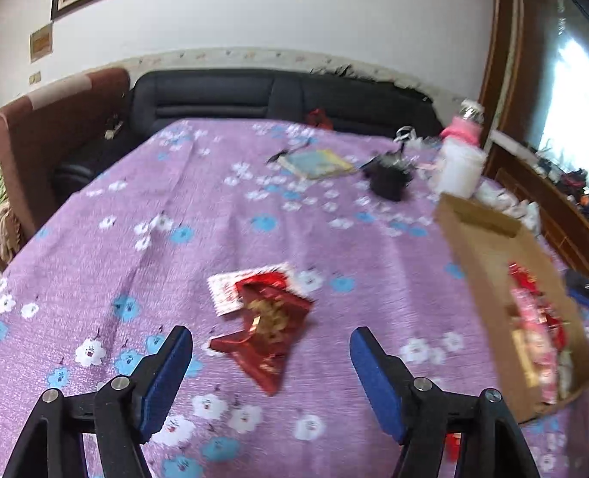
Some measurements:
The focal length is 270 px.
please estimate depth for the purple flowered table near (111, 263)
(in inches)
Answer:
Its depth is about 7.9 in.
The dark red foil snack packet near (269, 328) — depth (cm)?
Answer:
15.7 cm, roughly.
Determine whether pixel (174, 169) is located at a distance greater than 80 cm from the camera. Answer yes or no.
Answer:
No.
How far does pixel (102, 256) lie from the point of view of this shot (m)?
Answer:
About 0.205 m.
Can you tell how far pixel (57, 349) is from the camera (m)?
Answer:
It's roughly 0.125 m from the lens.
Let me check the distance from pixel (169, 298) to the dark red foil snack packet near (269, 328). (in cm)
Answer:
The distance is about 8.8 cm.
